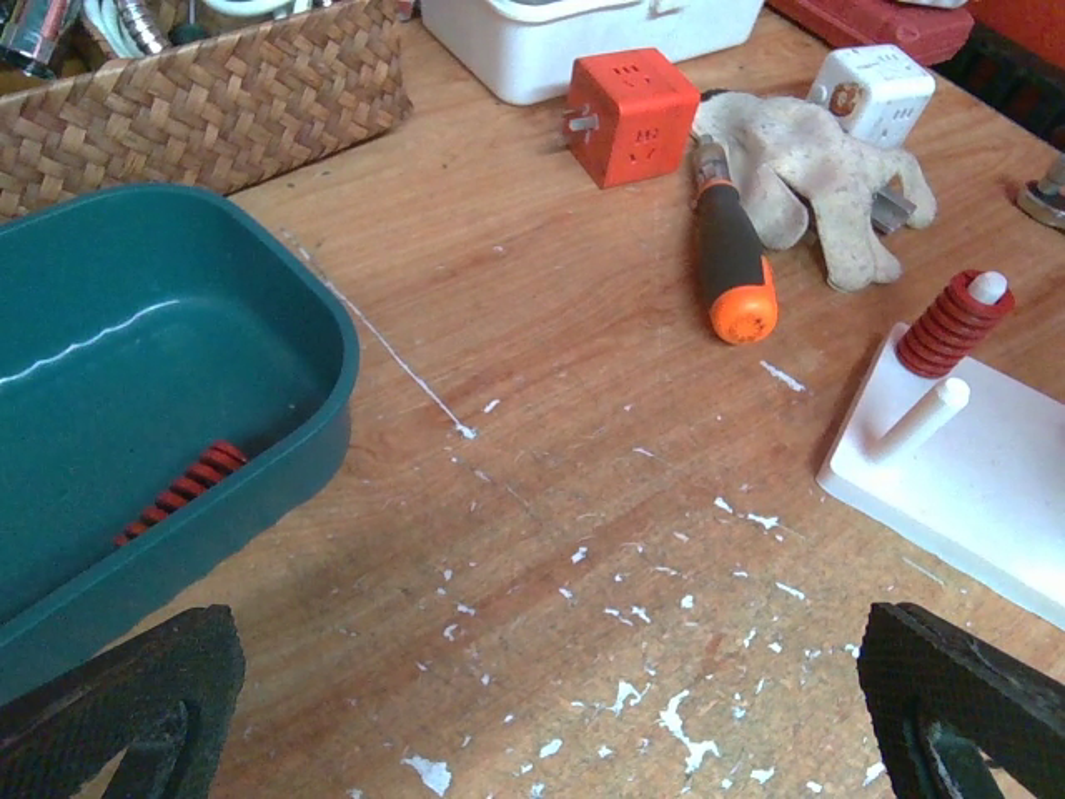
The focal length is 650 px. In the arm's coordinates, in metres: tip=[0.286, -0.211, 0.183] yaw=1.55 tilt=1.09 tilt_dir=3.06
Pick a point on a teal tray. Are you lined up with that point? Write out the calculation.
Teal tray: at (163, 328)
Where the gripper would land if lowered straight down: (497, 783)
Offset right in the picture ≈ -0.174 m
Offset up in the picture ≈ 0.189 m
Picture right, in the arm's axes = (cos(yaw), sin(yaw)) = (cos(1.55), sin(1.55)) = (0.021, 1.000)
Picture up, in the arm's axes = (-sin(yaw), cos(yaw)) = (-1.000, 0.021)
Move = offset right × picture right + offset up × picture up = -0.174 × (0.021, 1.000) + 0.189 × (-1.000, 0.021) = (-0.193, -0.170) m
New position = tip + move = (0.286, -0.211) + (-0.193, -0.170) = (0.093, -0.381) m
Length of the move = √((-0.193)² + (-0.170)²) = 0.257 m
Lined up (within 0.02 m)? 0.257 ≥ 0.02, so no
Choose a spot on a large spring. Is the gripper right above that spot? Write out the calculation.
Large spring: at (970, 307)
Where the gripper would land if lowered straight down: (497, 783)
Offset right in the picture ≈ 0.210 m
Offset up in the picture ≈ 0.190 m
Picture right, in the arm's axes = (cos(yaw), sin(yaw)) = (cos(1.55), sin(1.55)) = (0.021, 1.000)
Picture up, in the arm's axes = (-sin(yaw), cos(yaw)) = (-1.000, 0.021)
Move = offset right × picture right + offset up × picture up = 0.210 × (0.021, 1.000) + 0.190 × (-1.000, 0.021) = (-0.186, 0.214) m
New position = tip + move = (0.286, -0.211) + (-0.186, 0.214) = (0.100, 0.003) m
Length of the move = √((-0.186)² + 0.214²) = 0.284 m
Lined up (within 0.02 m)? 0.284 ≥ 0.02, so no
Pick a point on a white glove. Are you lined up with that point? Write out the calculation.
White glove: at (789, 148)
Where the gripper would land if lowered straight down: (497, 783)
Offset right in the picture ≈ 0.165 m
Offset up in the picture ≈ 0.346 m
Picture right, in the arm's axes = (cos(yaw), sin(yaw)) = (cos(1.55), sin(1.55)) = (0.021, 1.000)
Picture up, in the arm's axes = (-sin(yaw), cos(yaw)) = (-1.000, 0.021)
Move = offset right × picture right + offset up × picture up = 0.165 × (0.021, 1.000) + 0.346 × (-1.000, 0.021) = (-0.343, 0.172) m
New position = tip + move = (0.286, -0.211) + (-0.343, 0.172) = (-0.057, -0.039) m
Length of the move = √((-0.343)² + 0.172²) = 0.384 m
Lined up (within 0.02 m)? 0.384 ≥ 0.02, so no
